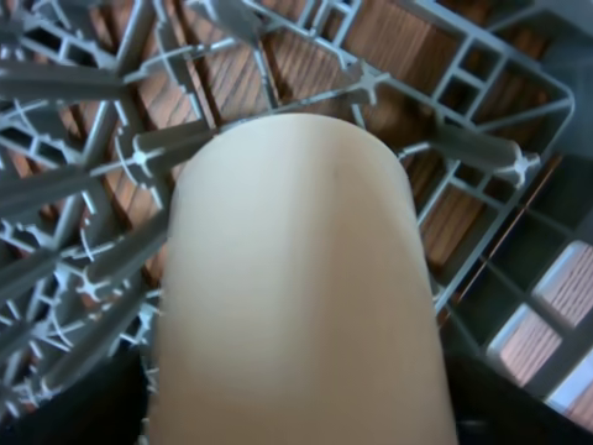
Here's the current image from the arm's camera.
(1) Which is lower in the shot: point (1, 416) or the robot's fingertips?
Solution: point (1, 416)
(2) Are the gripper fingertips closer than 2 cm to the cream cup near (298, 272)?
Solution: nope
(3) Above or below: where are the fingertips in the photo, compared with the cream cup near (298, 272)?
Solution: below
